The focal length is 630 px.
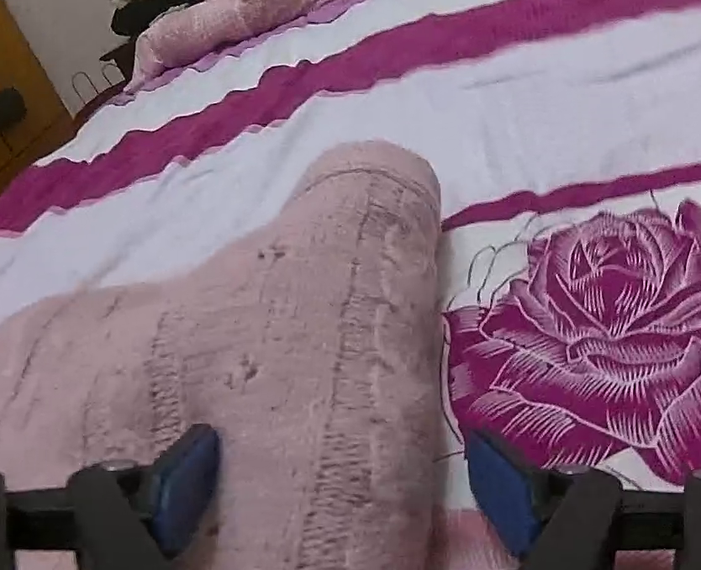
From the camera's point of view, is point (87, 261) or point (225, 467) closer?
point (225, 467)

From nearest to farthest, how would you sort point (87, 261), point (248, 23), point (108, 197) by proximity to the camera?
point (87, 261) < point (108, 197) < point (248, 23)

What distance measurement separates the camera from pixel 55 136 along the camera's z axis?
8.106 feet

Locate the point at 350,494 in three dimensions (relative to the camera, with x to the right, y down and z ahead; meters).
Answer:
(0.000, 0.040, 0.116)

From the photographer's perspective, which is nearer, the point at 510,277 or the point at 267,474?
the point at 267,474

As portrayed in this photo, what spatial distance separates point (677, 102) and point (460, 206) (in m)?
0.12

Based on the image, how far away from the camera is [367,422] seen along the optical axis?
129mm

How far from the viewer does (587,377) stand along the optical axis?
17.0 cm

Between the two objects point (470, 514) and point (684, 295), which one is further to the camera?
point (684, 295)

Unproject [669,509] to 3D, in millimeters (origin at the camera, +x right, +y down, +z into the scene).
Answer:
(48, 33, 80)

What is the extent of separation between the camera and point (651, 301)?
0.18 m

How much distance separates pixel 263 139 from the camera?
44.7cm

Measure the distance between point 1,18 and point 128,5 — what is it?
2.595ft

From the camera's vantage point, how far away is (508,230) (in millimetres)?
239

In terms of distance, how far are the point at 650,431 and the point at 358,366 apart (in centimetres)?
7.9

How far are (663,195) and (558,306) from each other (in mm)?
69

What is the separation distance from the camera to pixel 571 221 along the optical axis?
22.7cm

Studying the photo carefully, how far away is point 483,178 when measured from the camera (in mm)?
278

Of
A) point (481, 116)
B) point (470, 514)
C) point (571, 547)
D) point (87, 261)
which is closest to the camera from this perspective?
point (571, 547)

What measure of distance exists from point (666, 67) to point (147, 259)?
32.0 centimetres

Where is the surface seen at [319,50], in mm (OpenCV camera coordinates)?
(-34, -261, 664)

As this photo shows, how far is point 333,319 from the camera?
151 mm
